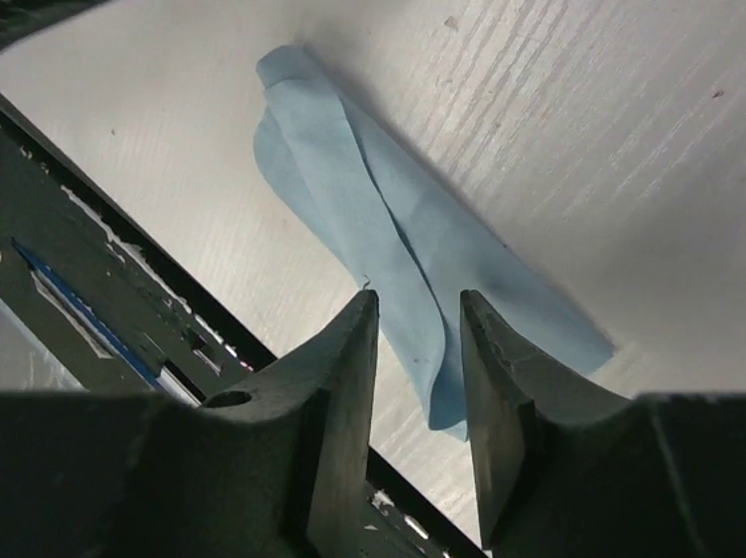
(1) Distance from the end of the fingers to the light blue cloth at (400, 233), please.
Solution: 2.3 centimetres
